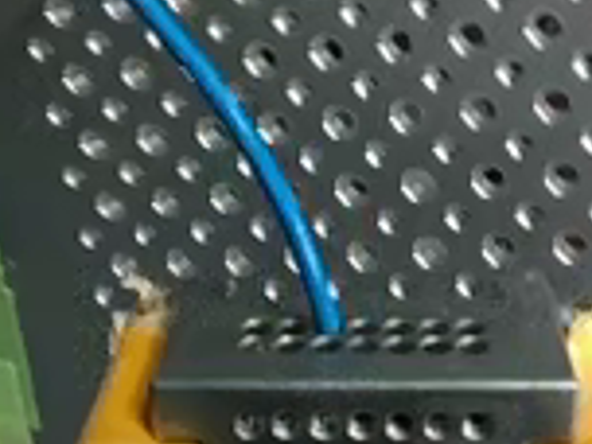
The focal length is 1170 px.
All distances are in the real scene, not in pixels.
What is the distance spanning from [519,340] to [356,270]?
8.89 inches

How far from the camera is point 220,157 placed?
34.5 centimetres

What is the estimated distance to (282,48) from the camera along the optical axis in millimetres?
325

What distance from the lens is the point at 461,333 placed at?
12.0cm

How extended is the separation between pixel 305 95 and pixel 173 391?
0.225m

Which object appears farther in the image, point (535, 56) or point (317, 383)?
point (535, 56)

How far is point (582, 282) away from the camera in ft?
1.048

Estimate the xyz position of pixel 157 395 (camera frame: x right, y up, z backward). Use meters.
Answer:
(-0.013, -0.017, -0.113)

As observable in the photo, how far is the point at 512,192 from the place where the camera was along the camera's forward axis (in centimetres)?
31.7

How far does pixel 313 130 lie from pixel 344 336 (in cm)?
21.5

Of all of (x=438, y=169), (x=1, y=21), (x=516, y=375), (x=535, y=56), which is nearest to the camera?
(x=516, y=375)

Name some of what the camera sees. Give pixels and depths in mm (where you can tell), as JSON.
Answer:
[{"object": "dk grey connector", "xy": [364, 391], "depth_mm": 111}, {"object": "blue cable", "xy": [165, 25]}]

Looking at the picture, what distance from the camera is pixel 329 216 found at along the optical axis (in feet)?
1.120

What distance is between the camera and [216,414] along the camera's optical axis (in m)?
0.113

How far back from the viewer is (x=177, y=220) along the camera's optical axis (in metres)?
0.358

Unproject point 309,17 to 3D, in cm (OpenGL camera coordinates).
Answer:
(0.4, 5.6, -31.9)

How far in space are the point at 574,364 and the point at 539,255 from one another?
0.669 ft

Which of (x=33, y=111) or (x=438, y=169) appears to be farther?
(x=33, y=111)
